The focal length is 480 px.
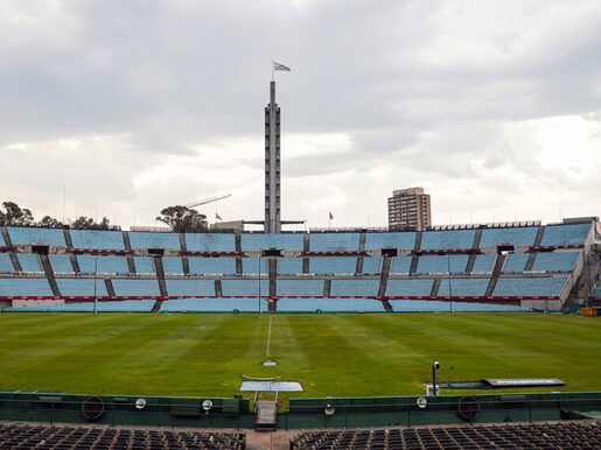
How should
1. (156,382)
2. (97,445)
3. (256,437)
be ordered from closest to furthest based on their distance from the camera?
1. (97,445)
2. (256,437)
3. (156,382)

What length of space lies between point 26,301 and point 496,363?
7073 cm

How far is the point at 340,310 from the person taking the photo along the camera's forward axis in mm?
74492

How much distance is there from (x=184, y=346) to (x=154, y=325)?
52.6ft

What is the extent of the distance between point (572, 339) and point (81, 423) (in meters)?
39.0

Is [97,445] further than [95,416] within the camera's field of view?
No

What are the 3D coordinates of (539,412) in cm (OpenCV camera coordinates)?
(913, 719, 1902)

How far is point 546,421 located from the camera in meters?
19.0

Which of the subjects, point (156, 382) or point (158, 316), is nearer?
point (156, 382)

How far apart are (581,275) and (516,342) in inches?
1935

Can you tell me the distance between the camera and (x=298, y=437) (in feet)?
52.1

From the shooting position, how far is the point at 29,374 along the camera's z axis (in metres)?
26.3

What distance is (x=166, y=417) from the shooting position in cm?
1774

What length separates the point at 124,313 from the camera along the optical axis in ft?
227

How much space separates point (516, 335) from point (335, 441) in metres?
35.0

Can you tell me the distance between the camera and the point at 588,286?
256 feet

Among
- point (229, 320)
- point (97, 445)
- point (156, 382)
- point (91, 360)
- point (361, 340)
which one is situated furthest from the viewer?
point (229, 320)

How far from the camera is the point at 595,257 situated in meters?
82.1

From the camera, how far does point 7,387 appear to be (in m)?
23.4

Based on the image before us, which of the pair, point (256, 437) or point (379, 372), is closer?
point (256, 437)

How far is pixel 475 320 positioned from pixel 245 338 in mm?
31726

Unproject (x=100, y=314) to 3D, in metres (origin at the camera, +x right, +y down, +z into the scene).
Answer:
(-28.13, 12.61, 66.17)

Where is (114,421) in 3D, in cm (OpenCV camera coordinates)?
(-703, 746, 1782)
